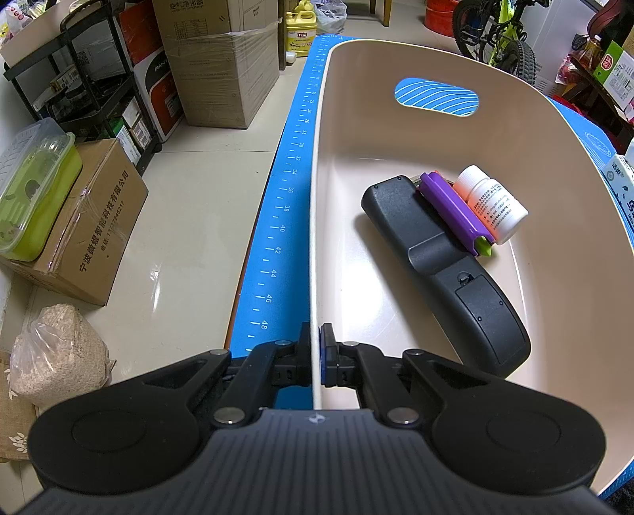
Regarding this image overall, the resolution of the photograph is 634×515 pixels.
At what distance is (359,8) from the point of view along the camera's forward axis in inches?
62.84

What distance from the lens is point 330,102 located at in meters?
0.19

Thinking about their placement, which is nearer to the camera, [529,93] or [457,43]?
[529,93]

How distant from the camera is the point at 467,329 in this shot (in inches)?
6.22

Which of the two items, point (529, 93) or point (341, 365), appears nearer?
point (341, 365)

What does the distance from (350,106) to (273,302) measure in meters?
0.17

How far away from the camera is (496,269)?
226 mm

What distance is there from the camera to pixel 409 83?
0.35m

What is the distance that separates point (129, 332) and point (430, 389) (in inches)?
30.45

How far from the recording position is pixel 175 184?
825 mm

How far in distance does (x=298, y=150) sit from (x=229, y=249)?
20.32 inches

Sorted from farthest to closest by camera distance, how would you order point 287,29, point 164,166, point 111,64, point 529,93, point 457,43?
1. point 457,43
2. point 287,29
3. point 164,166
4. point 111,64
5. point 529,93

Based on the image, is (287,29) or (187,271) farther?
(287,29)

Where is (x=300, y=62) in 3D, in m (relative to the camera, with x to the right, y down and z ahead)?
(-0.088, -0.928, 1.160)

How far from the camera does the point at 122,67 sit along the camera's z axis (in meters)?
0.57

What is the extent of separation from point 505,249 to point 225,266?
0.63 meters

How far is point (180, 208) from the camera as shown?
0.79 m

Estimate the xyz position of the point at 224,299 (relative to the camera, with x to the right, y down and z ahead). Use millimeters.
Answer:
(-226, 93, 678)

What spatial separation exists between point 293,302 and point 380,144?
0.17m

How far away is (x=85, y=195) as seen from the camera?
0.53 m

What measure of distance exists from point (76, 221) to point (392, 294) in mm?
692

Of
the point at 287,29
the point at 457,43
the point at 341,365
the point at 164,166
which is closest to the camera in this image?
the point at 341,365

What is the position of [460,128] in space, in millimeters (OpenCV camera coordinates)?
(137, -127, 241)
